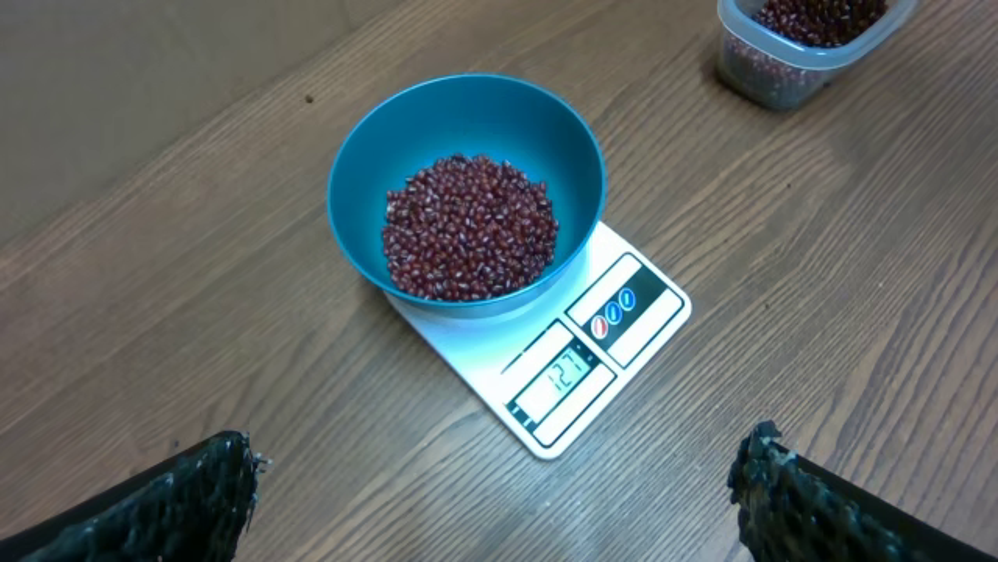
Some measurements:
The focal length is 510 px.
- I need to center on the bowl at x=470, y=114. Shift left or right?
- left
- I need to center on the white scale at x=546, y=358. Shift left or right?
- right
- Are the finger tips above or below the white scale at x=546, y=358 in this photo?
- below
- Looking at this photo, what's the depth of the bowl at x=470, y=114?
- around 359 mm
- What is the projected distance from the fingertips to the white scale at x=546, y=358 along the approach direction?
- around 209 mm
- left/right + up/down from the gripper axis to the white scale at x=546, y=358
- right by 30 mm, down by 121 mm
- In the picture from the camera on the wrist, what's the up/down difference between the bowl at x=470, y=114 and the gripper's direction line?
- up by 21 mm
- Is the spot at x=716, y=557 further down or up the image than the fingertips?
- down
